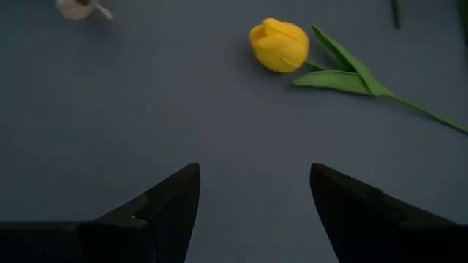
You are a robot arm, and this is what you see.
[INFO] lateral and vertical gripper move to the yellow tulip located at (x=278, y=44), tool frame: right: 0.020 m / up: 0.057 m
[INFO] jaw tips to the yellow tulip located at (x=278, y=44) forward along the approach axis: 0.078 m
